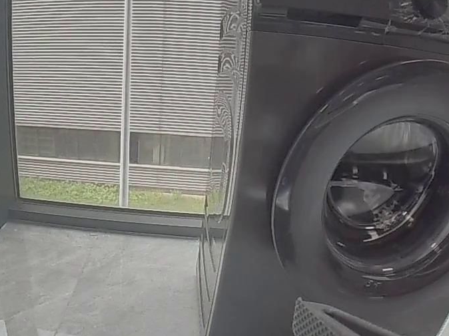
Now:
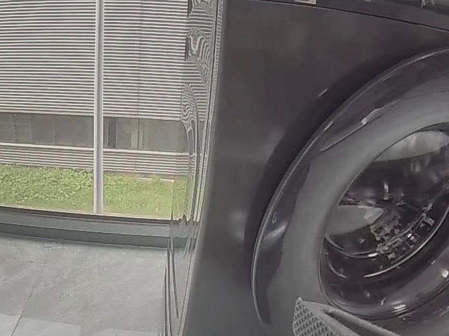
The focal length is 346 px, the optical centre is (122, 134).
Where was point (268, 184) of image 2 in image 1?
[282, 156]
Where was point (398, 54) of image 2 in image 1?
[370, 66]
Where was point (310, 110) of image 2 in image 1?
[309, 105]
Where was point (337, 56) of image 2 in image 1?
[326, 68]
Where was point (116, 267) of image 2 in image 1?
[154, 252]
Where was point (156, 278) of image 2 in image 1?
[191, 260]
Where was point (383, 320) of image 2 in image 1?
[378, 275]
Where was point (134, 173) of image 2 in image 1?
[169, 172]
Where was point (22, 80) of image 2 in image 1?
[75, 90]
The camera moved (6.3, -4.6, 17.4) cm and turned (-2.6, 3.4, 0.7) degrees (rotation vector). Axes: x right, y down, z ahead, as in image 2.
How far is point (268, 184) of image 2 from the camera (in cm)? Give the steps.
Same point in image 1: (282, 156)
Lens distortion: too large to triangulate
Estimated depth ≈ 35.8 cm
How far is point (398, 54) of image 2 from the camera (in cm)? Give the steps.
Same point in image 1: (370, 66)
Lens distortion: too large to triangulate
Estimated depth ≈ 29.8 cm
